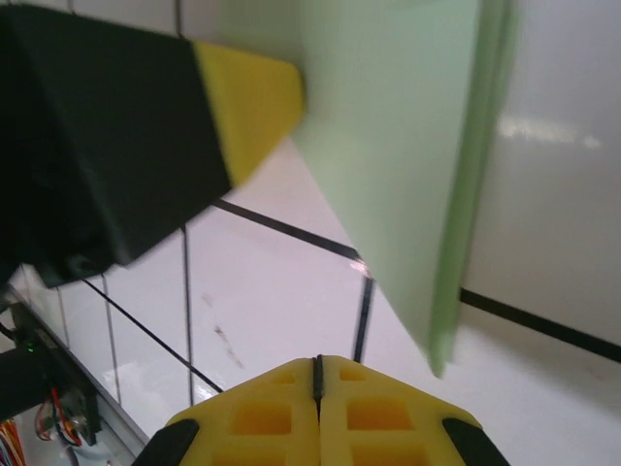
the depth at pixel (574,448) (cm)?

9.3

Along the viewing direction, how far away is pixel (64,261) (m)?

0.098

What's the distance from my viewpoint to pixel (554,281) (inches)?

3.4

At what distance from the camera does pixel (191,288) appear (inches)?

7.5

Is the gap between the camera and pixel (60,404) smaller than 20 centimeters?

No.

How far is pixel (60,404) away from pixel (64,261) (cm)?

36.7

